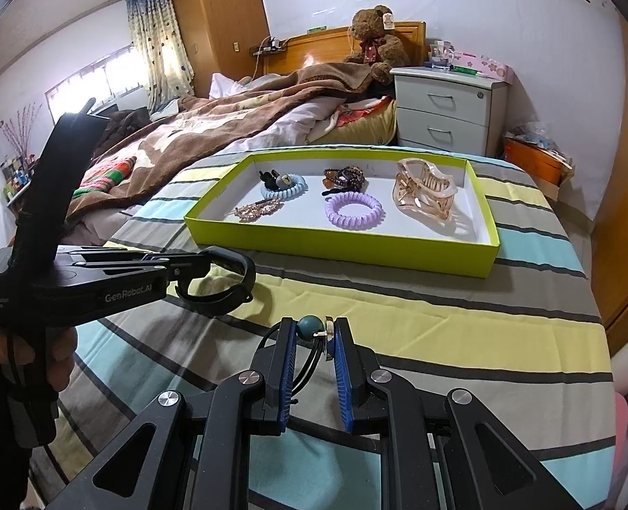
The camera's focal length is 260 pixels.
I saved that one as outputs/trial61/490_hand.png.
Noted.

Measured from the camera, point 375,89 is 0.96m away.
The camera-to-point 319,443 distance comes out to 0.11m.
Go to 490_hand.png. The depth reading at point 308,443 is 0.11m.
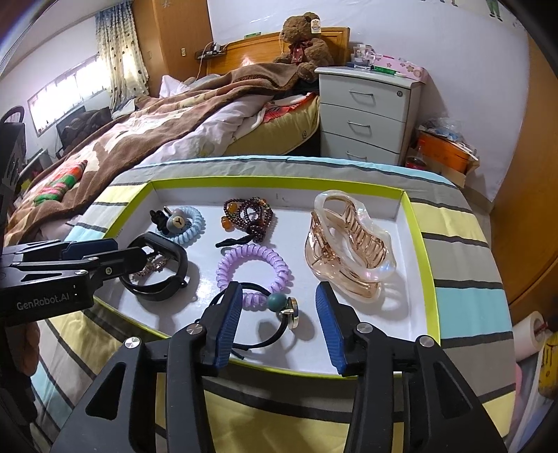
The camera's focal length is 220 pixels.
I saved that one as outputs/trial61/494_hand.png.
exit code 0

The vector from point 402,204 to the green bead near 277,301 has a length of 0.13m.
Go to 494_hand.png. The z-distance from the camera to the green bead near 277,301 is 0.13m.
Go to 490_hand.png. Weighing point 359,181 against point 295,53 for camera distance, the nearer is point 359,181.
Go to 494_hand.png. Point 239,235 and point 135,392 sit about 0.15m from each other.
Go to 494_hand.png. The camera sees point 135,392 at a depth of 0.04m.
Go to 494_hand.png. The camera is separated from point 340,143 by 0.87m.
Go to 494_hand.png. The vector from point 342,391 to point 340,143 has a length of 0.95m.
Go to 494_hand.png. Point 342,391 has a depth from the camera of 0.10m.
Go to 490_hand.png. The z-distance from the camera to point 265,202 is 0.28m.
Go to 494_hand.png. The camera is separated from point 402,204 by 0.16m.
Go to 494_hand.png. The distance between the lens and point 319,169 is 0.25m.
